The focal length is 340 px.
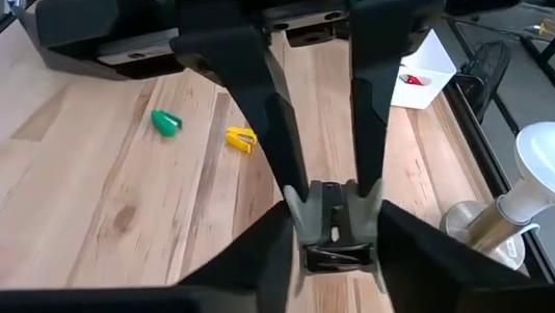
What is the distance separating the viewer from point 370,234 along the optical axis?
10.4cm

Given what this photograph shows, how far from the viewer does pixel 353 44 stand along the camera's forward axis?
0.111m

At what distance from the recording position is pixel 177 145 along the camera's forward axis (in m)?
0.435

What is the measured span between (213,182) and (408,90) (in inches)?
13.87

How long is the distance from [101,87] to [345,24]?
1.432ft

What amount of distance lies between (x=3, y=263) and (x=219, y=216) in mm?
191

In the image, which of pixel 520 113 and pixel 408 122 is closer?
pixel 408 122

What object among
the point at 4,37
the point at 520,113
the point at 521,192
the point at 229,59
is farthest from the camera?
the point at 520,113

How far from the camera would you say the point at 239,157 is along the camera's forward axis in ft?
1.437

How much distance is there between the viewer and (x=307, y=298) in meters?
0.334

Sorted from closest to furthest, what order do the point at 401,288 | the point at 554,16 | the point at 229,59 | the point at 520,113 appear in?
1. the point at 401,288
2. the point at 229,59
3. the point at 520,113
4. the point at 554,16

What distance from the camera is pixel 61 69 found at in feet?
1.595

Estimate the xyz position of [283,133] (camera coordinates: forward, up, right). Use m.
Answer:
(0.123, 0.008, 0.002)

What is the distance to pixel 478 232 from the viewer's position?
1.230 feet

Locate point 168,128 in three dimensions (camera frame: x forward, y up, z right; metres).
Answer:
(0.435, 0.035, -0.135)

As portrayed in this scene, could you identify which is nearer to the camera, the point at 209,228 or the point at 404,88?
the point at 209,228

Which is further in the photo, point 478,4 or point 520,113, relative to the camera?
point 520,113

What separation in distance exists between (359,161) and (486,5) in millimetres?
86

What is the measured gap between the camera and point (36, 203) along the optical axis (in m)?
0.357

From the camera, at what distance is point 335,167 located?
0.452m

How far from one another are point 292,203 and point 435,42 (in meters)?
0.581

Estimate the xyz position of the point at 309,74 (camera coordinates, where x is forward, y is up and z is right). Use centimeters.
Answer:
(57.9, 14.2, 5.6)
